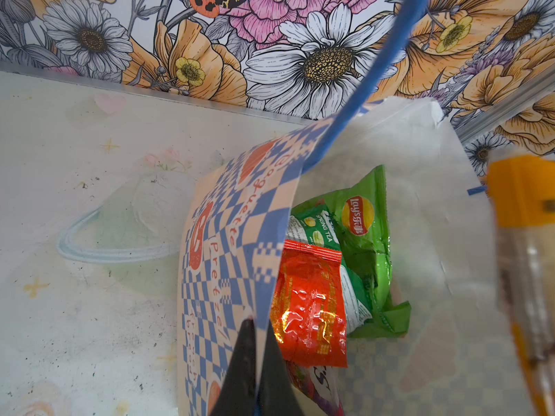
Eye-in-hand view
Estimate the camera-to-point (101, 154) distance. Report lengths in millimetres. Its depth is about 361 millimeters.
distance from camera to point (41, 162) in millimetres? It's roughly 320 millimeters from the lens.
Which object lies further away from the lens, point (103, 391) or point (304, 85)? My answer is point (304, 85).
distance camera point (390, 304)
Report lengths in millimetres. I'd estimate 247 millimeters.
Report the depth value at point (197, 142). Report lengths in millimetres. Roughly 444 millimeters.
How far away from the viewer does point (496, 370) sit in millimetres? It's about 195 millimeters away.
